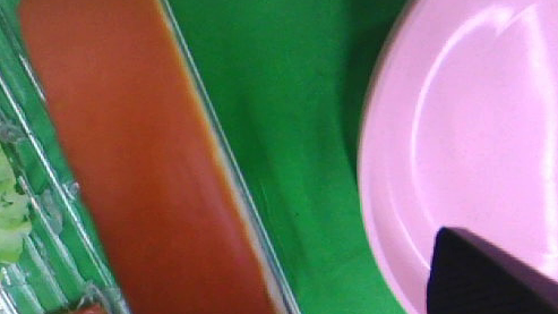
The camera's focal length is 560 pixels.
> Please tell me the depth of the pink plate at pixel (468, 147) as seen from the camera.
0.206 meters
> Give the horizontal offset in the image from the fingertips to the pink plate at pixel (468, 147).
right: 0.096 meters
